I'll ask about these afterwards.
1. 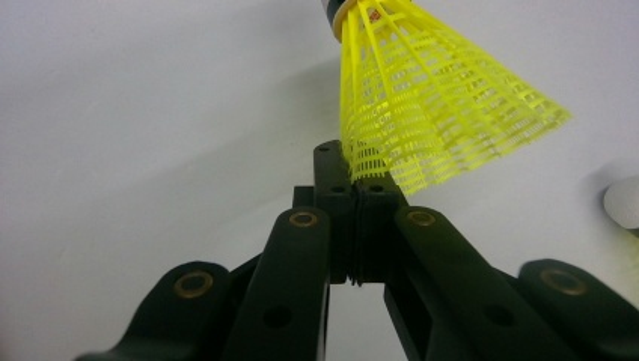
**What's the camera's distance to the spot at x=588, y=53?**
~7.1 inches

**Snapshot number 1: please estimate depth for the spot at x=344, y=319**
~5.7 inches

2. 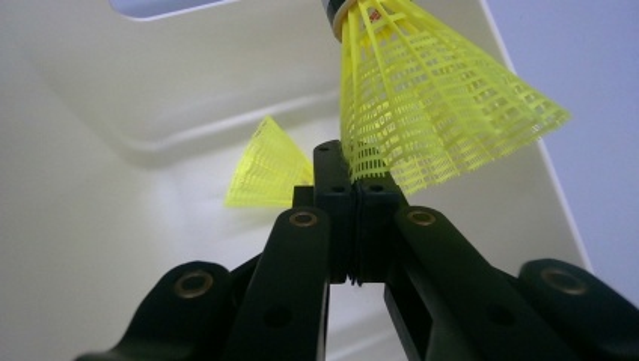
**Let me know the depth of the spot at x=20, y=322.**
~8.4 inches

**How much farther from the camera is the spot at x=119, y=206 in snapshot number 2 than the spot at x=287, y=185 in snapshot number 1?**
3.2 inches

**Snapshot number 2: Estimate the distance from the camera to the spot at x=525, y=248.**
~10.4 inches

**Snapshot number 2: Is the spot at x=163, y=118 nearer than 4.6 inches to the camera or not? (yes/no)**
no

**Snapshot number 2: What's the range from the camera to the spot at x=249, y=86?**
~9.4 inches

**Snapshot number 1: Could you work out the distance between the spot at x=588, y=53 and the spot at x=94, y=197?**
~10.1 inches

